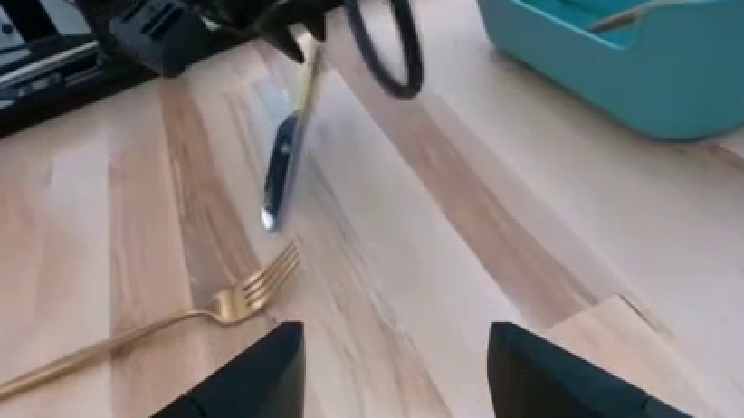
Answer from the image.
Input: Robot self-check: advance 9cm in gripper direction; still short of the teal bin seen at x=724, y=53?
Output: Yes.
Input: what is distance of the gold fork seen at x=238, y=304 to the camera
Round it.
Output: 28cm.
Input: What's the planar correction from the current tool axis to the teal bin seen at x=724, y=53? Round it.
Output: 15cm right, 5cm up.
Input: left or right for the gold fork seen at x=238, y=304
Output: Left.
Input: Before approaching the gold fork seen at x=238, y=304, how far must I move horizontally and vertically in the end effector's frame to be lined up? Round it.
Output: 6cm left, 7cm down.
